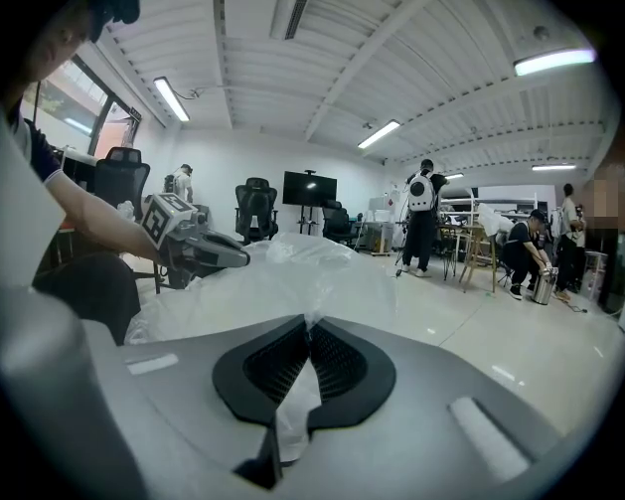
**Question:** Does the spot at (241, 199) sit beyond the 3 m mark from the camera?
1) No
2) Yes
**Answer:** 1) No

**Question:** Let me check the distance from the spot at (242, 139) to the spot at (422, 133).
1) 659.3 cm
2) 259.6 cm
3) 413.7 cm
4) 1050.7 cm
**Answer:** 3) 413.7 cm

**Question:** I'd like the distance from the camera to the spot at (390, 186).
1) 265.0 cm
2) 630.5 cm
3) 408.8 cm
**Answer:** 3) 408.8 cm

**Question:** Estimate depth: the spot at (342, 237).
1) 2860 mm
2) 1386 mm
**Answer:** 1) 2860 mm

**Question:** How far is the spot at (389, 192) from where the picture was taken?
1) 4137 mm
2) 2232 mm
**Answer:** 1) 4137 mm

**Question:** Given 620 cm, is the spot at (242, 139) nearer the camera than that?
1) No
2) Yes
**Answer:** 2) Yes

